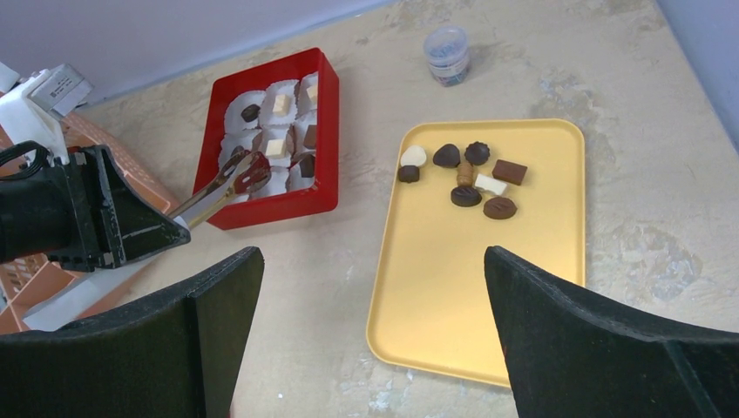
How far is the red box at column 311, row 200 from the end of the gripper fingers? Use cm. -> 35.2 cm.
Tell me the sideways distance I'd have to cover to line up with the brown chocolate at column 509, row 171. Use cm. -> Right: 15.6 cm.
Are my fingertips within 40 cm of the yellow tray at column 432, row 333? Reply YES or NO. -> YES.
